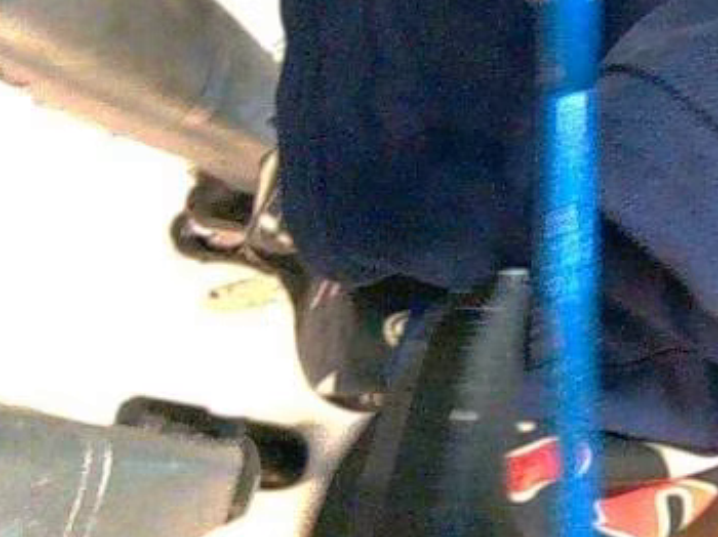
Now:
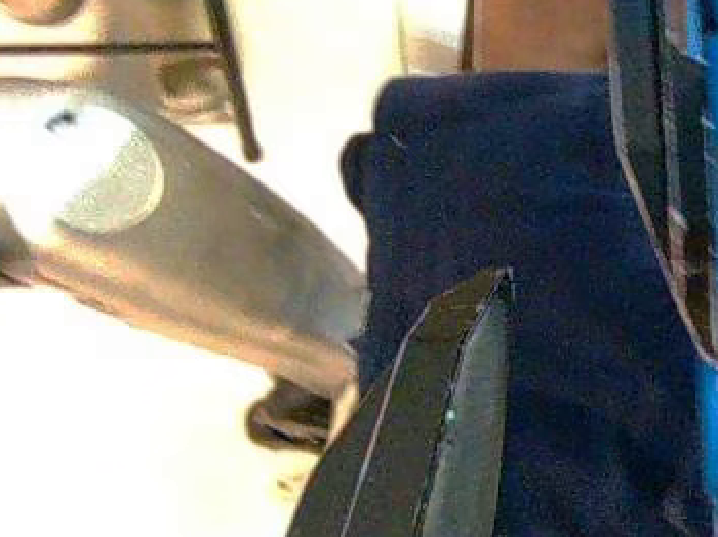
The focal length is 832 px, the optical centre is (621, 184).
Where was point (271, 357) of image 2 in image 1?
[188, 143]
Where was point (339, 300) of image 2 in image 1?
[256, 87]
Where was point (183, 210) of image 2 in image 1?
out of view
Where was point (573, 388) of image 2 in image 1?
[483, 117]
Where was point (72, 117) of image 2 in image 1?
out of view
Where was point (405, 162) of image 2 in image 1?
out of view
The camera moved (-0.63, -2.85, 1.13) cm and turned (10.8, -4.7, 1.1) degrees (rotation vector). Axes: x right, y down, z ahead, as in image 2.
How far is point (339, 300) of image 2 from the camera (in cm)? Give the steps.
Same point in image 1: (256, 87)
Lens distortion: small
Corrected for the turn = (256, 87) rotated by (-10.8, 4.7, -1.1) degrees = (336, 251)
Shift in y = 251 − 300 = -49 px
Pixels from centre = 251 − 184 = 67 px
Depth = (focal length × move down − pixels from centre × move ahead) / shift = (832 × (-2.85) − 67 × 1.13) / (-49) = (-2371.2 − 75.71) / (-49) = -2446.91 / (-49) = 49.9 cm
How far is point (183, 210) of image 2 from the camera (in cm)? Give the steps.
Same point in image 1: out of view, so can't triangulate
Estimated depth ≈ 37.7 cm
